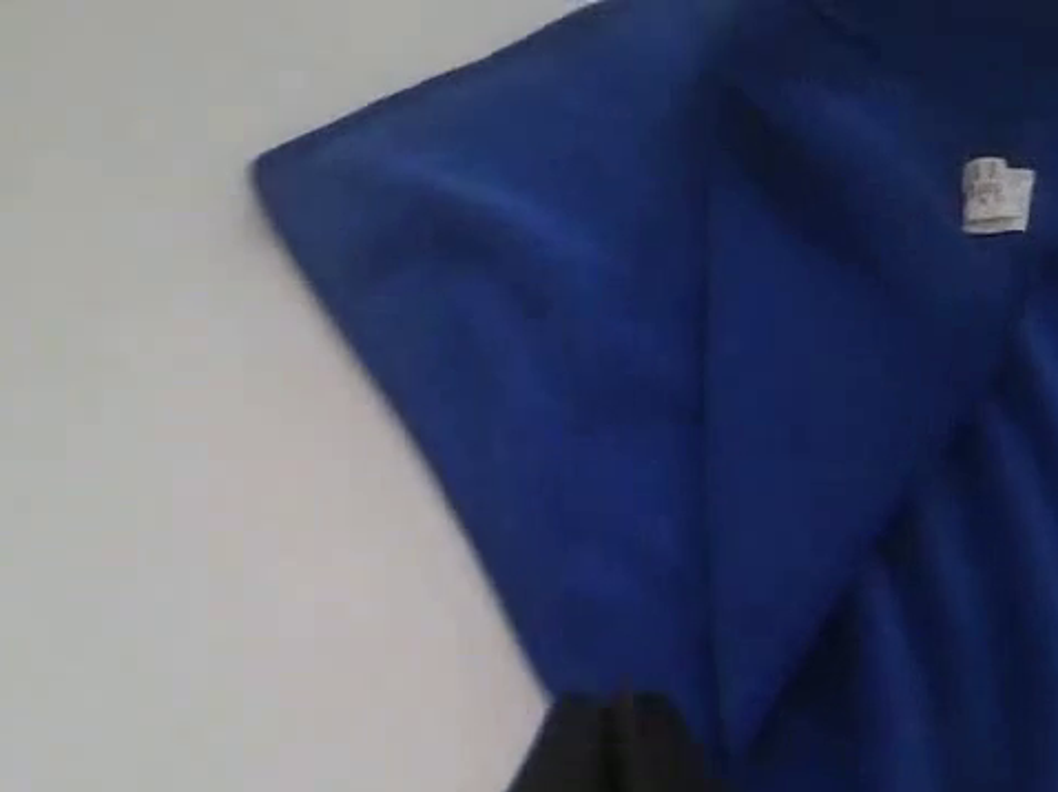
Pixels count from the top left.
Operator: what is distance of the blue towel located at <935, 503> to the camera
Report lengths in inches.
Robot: Approximately 11 in.
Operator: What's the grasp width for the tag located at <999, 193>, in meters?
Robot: Approximately 0.02 m.
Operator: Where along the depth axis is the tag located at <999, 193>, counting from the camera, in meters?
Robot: The tag located at <999, 193> sits about 0.33 m away.
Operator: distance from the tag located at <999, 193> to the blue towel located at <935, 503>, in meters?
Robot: 0.10 m or so.
